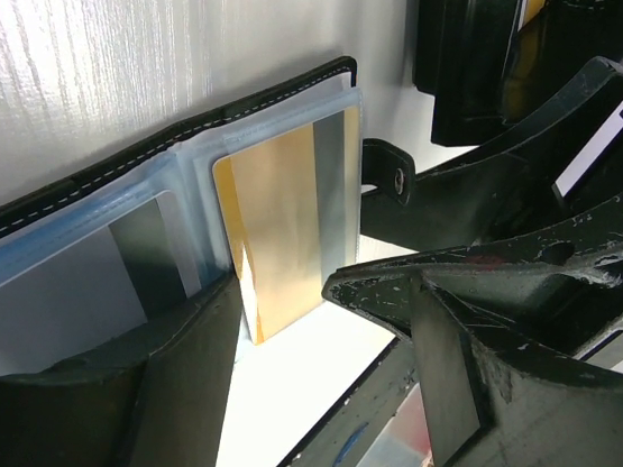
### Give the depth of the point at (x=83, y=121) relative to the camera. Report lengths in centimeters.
about 9.5 cm

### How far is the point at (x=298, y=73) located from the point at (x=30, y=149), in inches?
about 3.3 in

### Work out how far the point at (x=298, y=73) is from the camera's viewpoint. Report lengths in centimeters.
about 14.3 cm

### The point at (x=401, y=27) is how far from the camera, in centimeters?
about 18.4 cm

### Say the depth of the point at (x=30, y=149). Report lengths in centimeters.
about 8.9 cm

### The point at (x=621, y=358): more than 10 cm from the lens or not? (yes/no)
yes

